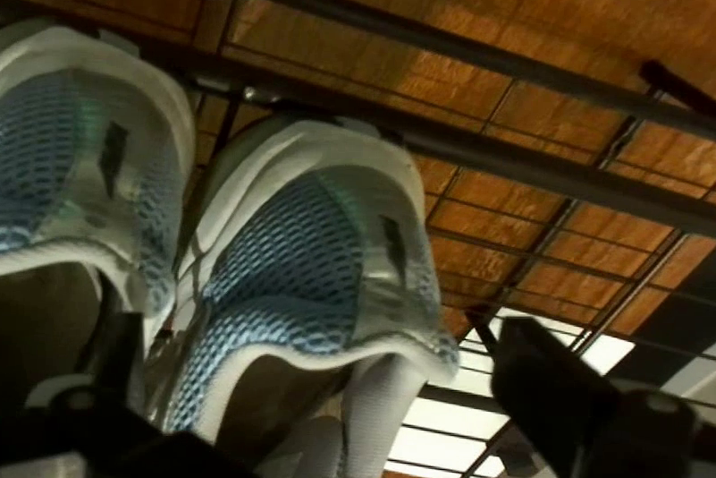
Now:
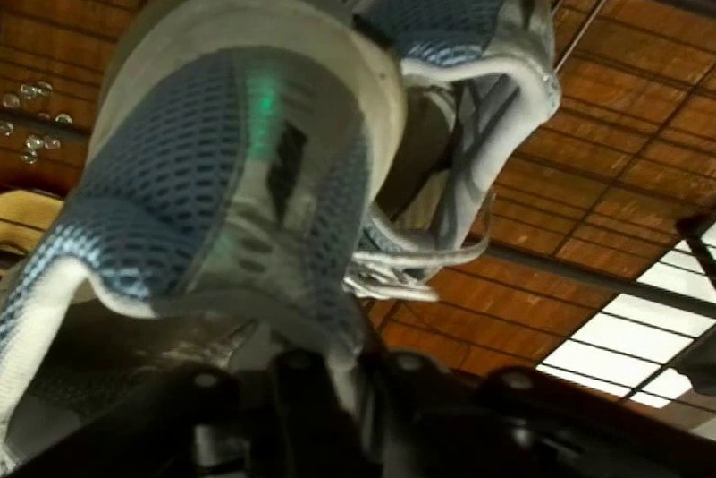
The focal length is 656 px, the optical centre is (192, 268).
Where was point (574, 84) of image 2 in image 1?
hidden
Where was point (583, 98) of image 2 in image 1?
hidden
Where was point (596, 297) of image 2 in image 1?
hidden
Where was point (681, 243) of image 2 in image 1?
[472, 332]
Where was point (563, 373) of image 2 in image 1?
[388, 464]
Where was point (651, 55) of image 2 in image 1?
hidden
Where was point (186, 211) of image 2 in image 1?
moved
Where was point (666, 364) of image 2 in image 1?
[479, 447]
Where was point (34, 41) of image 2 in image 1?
out of view
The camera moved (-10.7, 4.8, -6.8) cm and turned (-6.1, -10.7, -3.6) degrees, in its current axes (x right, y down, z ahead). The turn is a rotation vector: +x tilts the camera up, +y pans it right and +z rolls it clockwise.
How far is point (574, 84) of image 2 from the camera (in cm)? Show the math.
Same point in image 1: hidden, so can't triangulate
Estimated depth ≈ 64.2 cm
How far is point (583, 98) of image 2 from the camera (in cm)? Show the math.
Same point in image 1: hidden, so can't triangulate
Estimated depth ≈ 65.0 cm
